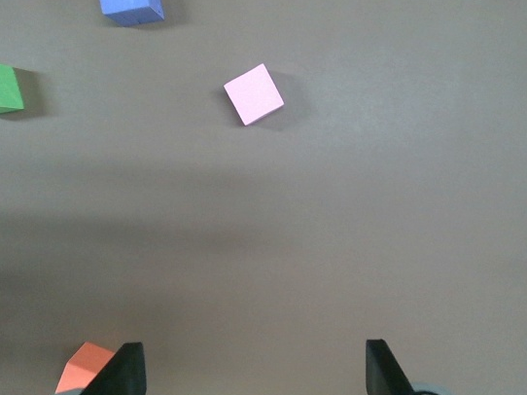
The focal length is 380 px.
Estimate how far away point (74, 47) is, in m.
0.543
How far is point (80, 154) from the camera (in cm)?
57.2
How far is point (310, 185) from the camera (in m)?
0.575
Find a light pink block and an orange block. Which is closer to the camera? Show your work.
Light pink block: at (254, 94), depth ≈ 49.5 cm
Orange block: at (87, 362), depth ≈ 59.1 cm
Depths: 49.5 < 59.1
Closer: light pink block
